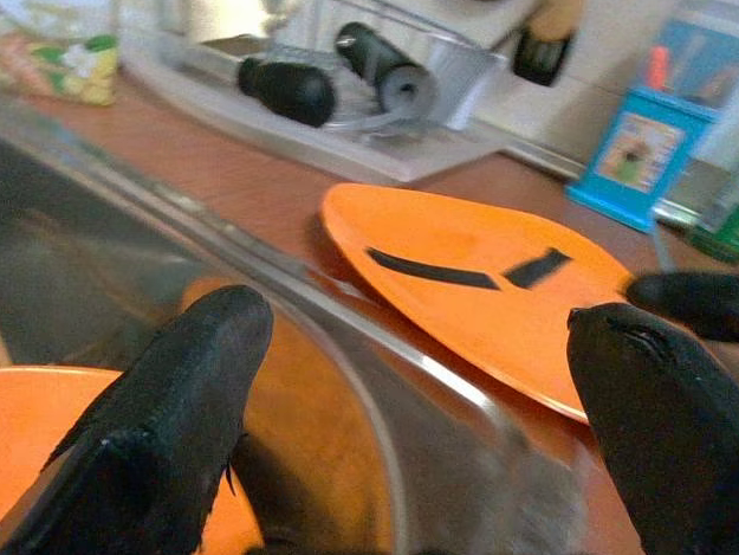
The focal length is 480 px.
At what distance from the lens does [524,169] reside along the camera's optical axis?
66.8 centimetres

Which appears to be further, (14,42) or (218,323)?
(14,42)

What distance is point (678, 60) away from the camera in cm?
56.4

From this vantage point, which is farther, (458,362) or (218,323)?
(458,362)

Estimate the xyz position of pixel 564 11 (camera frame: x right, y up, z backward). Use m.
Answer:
(0.254, 0.347, -0.613)

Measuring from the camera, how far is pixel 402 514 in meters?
0.134

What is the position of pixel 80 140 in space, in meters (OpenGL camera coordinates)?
(-0.163, 0.077, -0.269)

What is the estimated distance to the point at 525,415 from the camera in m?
0.181

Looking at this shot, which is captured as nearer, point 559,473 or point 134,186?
point 559,473

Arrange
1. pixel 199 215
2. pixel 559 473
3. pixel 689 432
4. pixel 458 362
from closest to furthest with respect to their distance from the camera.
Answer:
pixel 689 432 < pixel 559 473 < pixel 458 362 < pixel 199 215

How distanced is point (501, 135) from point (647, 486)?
70.9 cm

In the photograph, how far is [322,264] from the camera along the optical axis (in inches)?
9.25

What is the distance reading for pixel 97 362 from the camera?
0.851 feet

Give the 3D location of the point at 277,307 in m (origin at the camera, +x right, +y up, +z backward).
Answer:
(-0.038, -0.012, -0.199)

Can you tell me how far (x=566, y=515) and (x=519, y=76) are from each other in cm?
69.0

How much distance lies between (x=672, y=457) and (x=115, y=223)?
0.778 feet

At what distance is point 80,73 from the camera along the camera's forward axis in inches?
12.51

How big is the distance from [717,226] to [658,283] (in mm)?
511

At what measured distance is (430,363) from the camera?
7.43 inches

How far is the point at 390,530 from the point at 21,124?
11.01 inches

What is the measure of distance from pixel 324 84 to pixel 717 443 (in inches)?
13.60

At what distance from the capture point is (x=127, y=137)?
12.01 inches

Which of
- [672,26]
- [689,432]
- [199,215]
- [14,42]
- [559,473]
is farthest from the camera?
[672,26]
